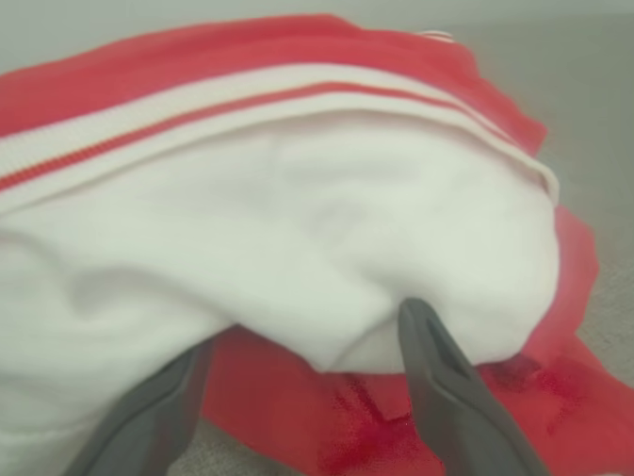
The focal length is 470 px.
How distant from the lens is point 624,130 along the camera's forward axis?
26.4cm

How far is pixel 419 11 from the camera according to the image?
22.40 inches

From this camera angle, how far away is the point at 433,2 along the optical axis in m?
0.570

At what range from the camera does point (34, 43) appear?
0.409m

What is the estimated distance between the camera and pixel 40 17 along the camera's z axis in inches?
15.69

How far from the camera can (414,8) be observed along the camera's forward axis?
1.856 feet

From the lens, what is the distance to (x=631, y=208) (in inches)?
8.46

